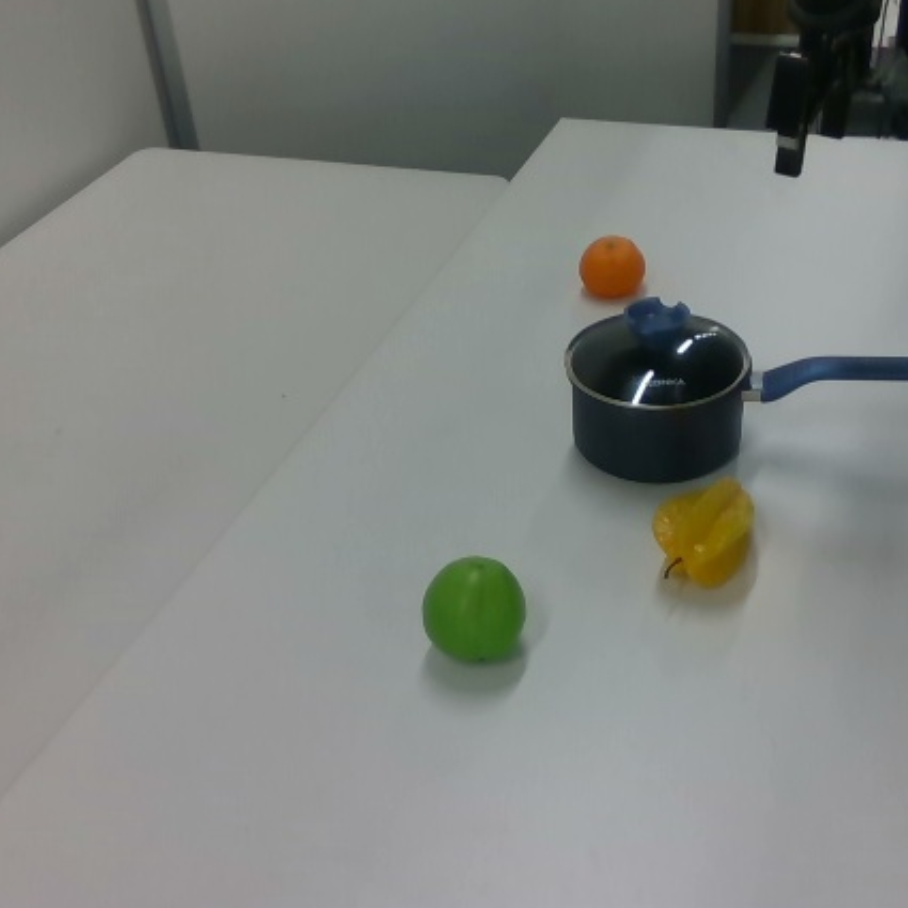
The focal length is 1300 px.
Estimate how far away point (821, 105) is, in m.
1.034
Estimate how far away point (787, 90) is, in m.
1.008
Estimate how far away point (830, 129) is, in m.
1.127
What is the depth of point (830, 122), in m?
1.124
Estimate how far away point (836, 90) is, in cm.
110.7
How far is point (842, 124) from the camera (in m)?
1.118
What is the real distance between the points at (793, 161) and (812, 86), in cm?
5.9
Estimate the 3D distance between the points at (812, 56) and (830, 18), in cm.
3.1
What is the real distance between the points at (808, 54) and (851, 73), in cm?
7.2
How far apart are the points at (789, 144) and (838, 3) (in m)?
0.113
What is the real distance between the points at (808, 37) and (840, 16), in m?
0.029
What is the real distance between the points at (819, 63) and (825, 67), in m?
0.014
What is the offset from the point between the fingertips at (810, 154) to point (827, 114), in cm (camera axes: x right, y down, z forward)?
1.9, -3.9, 1.9
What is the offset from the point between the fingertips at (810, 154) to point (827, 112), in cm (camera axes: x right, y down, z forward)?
1.9, -4.1, 1.8
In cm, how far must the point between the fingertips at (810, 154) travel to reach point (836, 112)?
4.9
